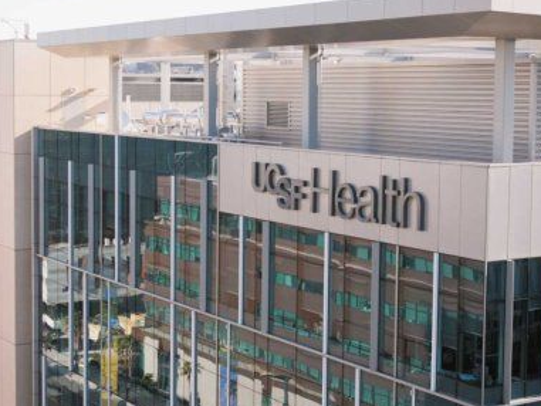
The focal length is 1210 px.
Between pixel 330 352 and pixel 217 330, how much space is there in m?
4.13

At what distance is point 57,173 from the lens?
32945mm

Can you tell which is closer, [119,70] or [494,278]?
[494,278]

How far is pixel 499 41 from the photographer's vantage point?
21.7 metres

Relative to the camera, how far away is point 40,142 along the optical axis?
111 feet

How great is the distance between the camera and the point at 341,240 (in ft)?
74.7

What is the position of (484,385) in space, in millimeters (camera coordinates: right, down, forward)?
(3533, 3011, 20151)

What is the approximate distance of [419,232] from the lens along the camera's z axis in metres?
21.0

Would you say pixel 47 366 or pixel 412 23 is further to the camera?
pixel 47 366

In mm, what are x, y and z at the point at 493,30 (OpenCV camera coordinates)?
(3806, -2950, 20870)

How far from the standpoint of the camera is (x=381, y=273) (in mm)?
21919

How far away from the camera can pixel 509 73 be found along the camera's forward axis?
21.3 meters

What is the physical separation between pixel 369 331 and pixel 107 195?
10495 mm

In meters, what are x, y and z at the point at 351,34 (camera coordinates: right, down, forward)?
(1.57, -3.26, 23.53)

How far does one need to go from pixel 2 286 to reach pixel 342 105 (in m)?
13.3

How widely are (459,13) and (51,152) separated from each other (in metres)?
16.2

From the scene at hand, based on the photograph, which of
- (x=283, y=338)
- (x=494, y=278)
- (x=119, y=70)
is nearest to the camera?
(x=494, y=278)

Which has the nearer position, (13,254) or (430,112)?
(430,112)

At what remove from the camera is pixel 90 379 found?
32.3m

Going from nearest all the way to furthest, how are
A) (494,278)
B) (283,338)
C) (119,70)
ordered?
(494,278)
(283,338)
(119,70)

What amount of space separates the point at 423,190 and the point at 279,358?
18.6 ft

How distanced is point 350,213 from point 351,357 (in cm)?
272

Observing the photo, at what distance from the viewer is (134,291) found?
29.8 metres
